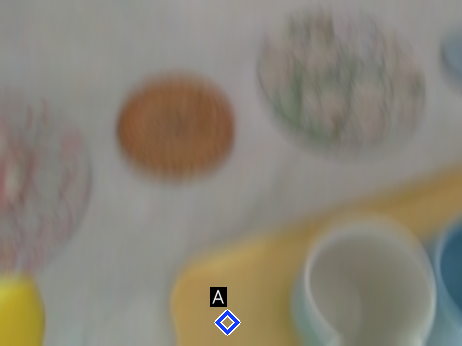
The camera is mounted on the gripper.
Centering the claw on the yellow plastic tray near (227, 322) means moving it 36 millimeters to the left and 219 millimeters down.
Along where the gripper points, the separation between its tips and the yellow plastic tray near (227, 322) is 187 millimeters.
